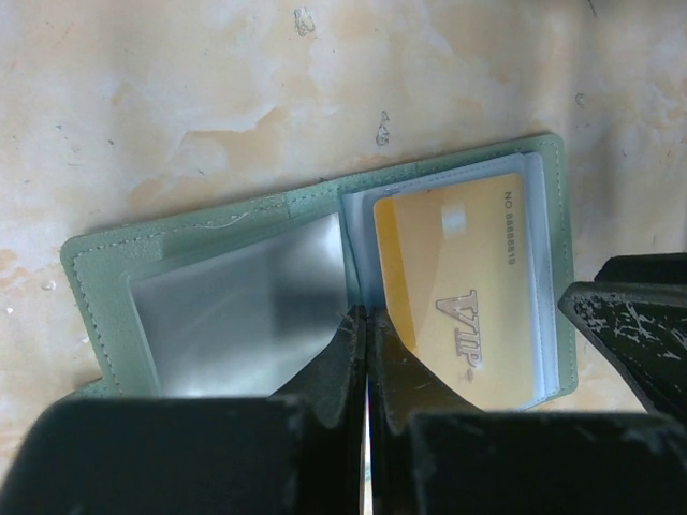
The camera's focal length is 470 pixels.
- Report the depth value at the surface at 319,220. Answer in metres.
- 0.142 m
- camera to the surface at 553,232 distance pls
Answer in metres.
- 0.169 m
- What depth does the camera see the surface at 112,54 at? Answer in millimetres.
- 120 mm
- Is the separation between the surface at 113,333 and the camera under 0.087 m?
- No
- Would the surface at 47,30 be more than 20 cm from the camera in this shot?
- No
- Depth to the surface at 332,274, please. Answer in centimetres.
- 14.5 cm
